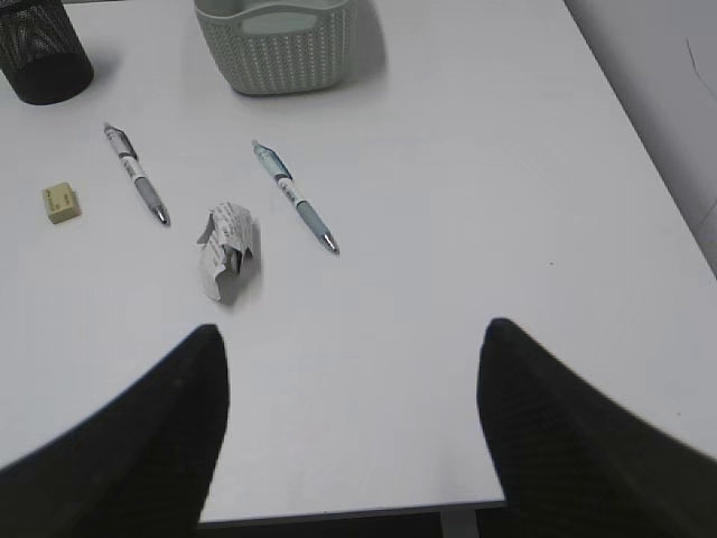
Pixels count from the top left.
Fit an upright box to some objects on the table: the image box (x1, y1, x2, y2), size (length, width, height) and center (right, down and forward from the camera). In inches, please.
- crumpled paper: [197, 202, 254, 300]; [2.4, 1.5, 1.7]; [-3.7, -0.5, 15.6] in

